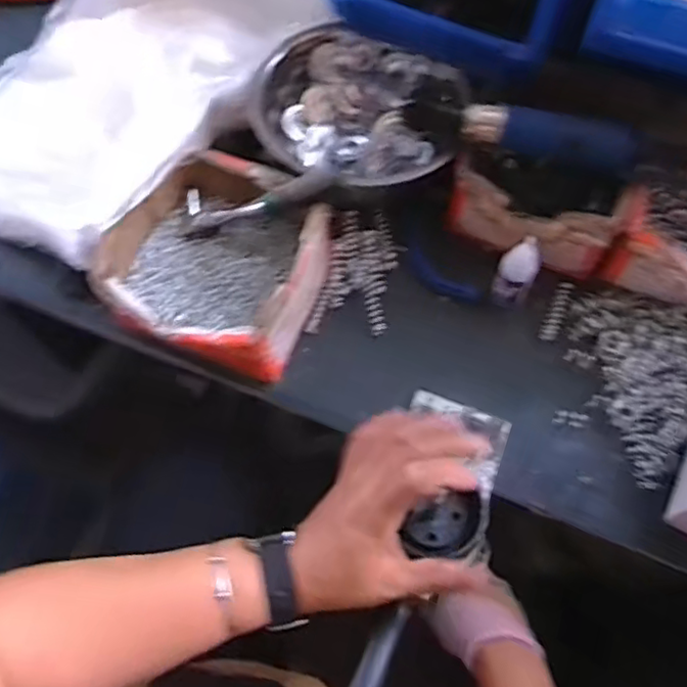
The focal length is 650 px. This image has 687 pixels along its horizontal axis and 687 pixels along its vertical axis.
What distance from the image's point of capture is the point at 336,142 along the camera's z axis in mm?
582

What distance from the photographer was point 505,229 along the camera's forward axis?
0.529 m

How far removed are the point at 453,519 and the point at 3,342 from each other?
67.4 centimetres

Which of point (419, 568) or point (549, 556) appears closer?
point (419, 568)

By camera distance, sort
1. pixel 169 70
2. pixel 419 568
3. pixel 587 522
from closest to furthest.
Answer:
pixel 419 568, pixel 587 522, pixel 169 70

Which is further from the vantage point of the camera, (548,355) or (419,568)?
(548,355)

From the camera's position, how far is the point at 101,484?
1004 mm

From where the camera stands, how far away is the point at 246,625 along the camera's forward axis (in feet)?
1.340

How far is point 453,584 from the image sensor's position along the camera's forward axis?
0.390m

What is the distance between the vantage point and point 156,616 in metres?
0.391

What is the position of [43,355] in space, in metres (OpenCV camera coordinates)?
(-0.399, 0.016, 0.868)

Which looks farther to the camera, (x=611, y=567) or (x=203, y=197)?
(x=611, y=567)

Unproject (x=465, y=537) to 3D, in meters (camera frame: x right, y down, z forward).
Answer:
(0.080, 0.126, 0.425)

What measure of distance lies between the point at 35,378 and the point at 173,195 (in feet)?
1.478

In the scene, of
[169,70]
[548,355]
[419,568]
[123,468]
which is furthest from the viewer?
[123,468]

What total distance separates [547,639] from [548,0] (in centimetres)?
73.5

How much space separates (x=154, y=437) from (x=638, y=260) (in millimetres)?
787

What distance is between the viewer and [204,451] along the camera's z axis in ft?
3.477

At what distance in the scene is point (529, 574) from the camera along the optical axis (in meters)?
0.861

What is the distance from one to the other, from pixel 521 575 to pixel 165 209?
652 mm

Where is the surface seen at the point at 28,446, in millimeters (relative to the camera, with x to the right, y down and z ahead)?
(-469, 153, 969)

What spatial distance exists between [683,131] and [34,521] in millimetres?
840

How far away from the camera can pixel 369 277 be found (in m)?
0.557
